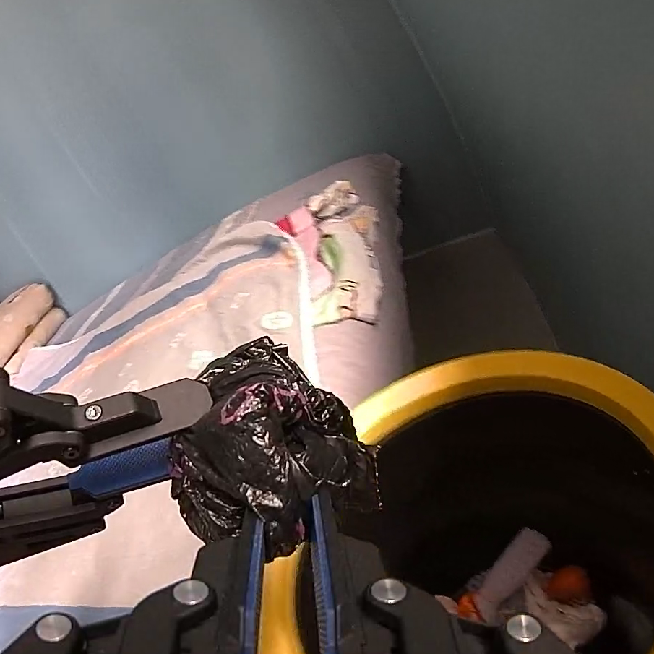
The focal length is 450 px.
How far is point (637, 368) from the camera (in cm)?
41.8
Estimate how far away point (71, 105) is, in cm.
146.6
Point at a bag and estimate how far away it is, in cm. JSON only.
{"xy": [264, 459], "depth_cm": 12.9}
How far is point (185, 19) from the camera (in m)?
1.19
